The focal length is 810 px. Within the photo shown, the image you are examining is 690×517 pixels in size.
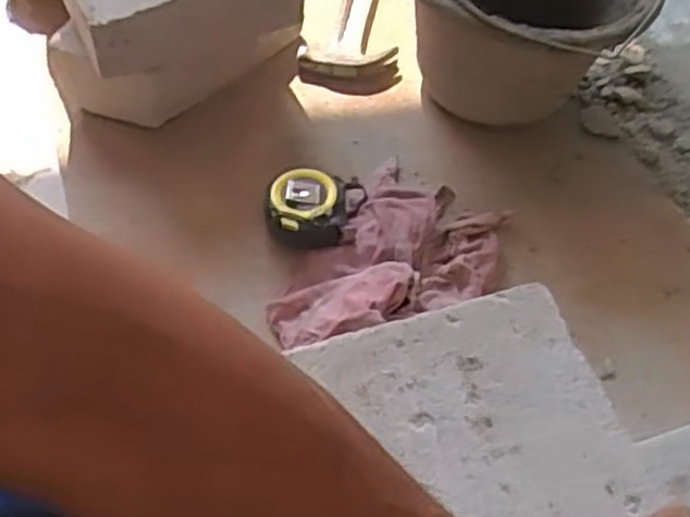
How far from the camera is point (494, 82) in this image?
0.714 metres

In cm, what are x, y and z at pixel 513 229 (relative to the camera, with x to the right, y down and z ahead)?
(15.1, -2.6, 72.2)

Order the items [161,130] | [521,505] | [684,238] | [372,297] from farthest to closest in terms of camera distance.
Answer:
[161,130] → [684,238] → [372,297] → [521,505]

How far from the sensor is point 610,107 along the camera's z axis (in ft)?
2.671

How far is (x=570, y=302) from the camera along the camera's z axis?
0.694 metres

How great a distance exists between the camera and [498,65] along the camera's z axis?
2.252 feet

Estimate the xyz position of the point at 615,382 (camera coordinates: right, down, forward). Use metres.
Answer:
(0.219, 0.100, 0.652)

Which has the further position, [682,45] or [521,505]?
[682,45]

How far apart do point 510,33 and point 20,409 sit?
51.4 cm

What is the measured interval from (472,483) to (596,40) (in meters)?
0.390

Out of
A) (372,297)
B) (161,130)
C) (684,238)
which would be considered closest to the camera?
(372,297)

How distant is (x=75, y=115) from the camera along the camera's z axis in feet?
2.617

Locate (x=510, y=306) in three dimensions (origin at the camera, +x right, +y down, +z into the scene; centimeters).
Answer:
(10.7, 3.1, 52.1)

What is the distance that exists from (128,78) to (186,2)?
3.64 inches

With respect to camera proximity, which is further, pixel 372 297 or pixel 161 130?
pixel 161 130

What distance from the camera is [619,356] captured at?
66.2cm

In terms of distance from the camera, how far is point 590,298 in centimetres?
69.5

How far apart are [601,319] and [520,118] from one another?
0.711ft

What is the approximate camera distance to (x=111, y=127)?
80.0cm

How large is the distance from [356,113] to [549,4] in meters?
0.222

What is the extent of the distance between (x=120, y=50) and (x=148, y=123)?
106 millimetres

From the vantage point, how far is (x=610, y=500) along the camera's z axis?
45.4 cm

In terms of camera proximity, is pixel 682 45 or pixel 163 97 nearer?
pixel 163 97
